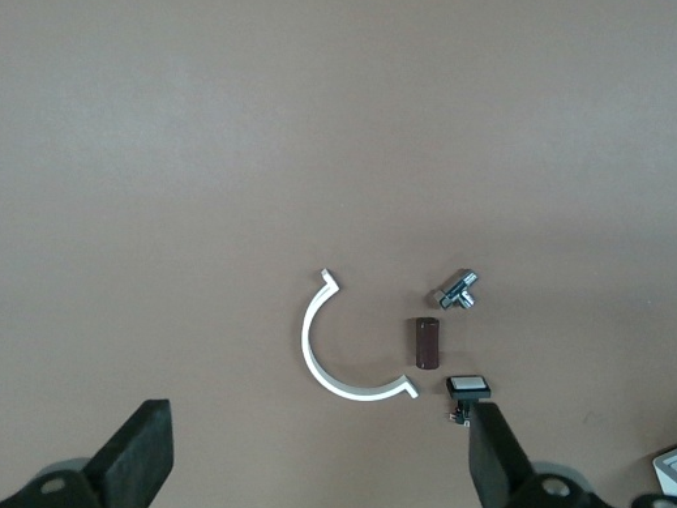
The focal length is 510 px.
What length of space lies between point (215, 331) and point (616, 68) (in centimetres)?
60.2

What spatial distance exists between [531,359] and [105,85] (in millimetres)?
636

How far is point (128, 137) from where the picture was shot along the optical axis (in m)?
0.61

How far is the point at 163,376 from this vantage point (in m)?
0.66

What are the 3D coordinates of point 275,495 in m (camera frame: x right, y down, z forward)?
(-0.083, 0.323, 0.685)

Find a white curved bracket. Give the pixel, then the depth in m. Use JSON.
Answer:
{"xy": [308, 340], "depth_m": 0.652}

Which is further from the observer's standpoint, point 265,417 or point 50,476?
point 265,417

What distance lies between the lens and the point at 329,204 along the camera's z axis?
0.63 metres

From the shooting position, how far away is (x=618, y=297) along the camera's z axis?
25.87 inches

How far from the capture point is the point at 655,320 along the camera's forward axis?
2.177ft

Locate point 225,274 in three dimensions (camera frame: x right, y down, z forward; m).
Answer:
(-0.141, 0.026, 0.637)

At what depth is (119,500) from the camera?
0.12 m

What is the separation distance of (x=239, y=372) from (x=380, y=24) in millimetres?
467

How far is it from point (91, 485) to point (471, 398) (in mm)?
585

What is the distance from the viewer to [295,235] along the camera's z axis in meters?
0.63

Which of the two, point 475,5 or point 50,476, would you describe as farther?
point 475,5

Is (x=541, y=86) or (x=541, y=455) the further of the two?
(x=541, y=455)

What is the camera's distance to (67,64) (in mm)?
593
